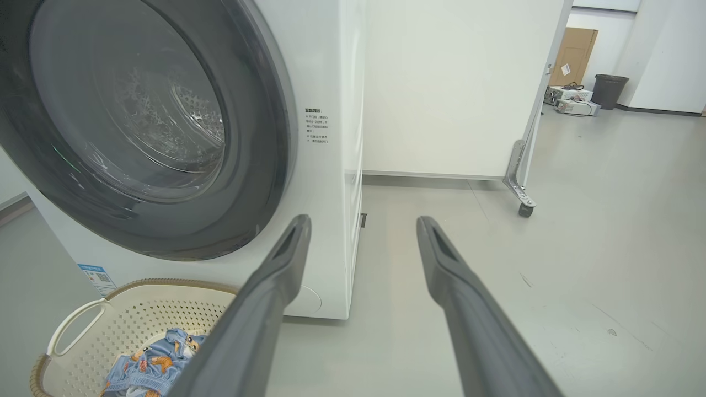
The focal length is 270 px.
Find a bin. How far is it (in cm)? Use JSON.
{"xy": [609, 91], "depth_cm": 226.8}
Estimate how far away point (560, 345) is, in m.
0.53
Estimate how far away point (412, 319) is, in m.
0.58
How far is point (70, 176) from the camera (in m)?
0.34
